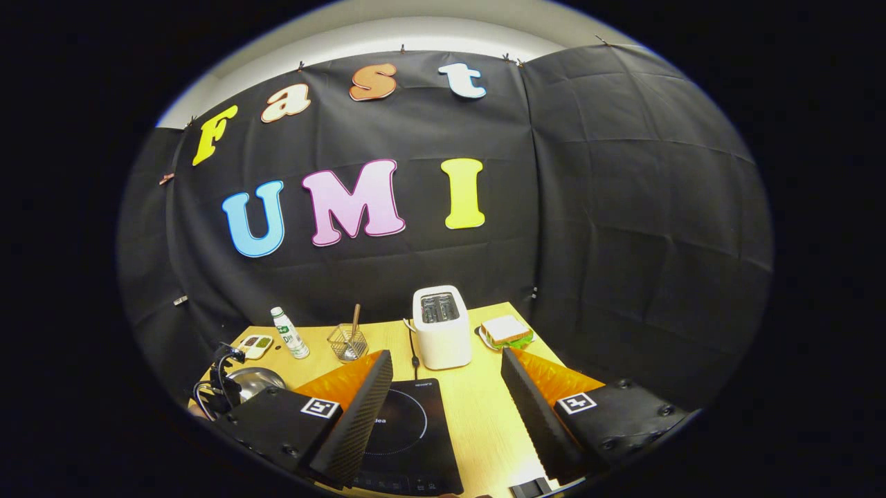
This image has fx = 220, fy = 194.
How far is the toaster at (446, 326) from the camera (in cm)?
48.0
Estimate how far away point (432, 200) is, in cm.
85.6
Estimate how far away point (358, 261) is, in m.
0.834
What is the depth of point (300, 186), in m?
0.693
